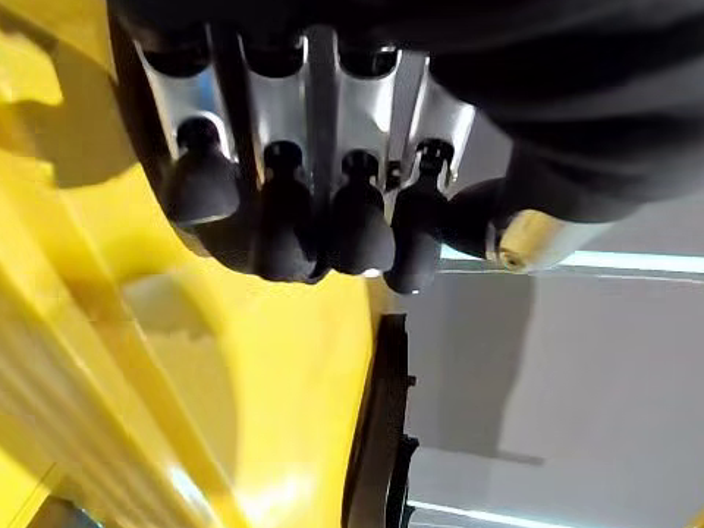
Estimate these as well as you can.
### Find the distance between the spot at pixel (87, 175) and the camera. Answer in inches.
4.4 in

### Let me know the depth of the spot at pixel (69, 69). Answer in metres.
0.108 m

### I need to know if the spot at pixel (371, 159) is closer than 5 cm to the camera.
no

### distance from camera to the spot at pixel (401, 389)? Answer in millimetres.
549 mm

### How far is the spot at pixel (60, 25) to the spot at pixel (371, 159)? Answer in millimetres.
78 mm

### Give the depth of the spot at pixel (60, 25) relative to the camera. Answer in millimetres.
103 mm

